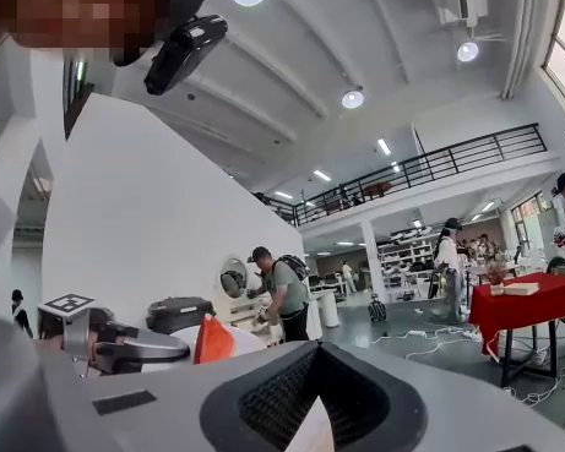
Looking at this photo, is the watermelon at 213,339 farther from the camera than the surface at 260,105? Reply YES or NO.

NO

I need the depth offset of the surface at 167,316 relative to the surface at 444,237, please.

-0.7 metres

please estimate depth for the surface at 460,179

2.9 metres

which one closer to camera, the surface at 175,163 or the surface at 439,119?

the surface at 175,163

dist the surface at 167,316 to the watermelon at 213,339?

1.5 metres

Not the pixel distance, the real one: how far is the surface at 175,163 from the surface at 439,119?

6.0 metres

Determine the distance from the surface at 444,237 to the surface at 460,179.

2.2 metres

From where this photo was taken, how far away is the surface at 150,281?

1.8 metres

